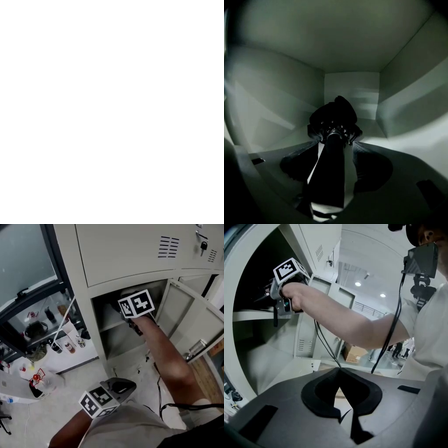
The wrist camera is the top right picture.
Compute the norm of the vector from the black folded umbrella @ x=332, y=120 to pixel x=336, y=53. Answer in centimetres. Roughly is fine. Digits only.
19
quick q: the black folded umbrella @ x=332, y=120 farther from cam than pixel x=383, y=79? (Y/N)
N
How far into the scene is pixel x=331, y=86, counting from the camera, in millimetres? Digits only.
367
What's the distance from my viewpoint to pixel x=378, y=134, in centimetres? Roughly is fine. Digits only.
20
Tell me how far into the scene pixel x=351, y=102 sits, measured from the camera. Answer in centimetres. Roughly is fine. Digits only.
36
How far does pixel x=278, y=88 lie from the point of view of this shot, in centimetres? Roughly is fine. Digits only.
14
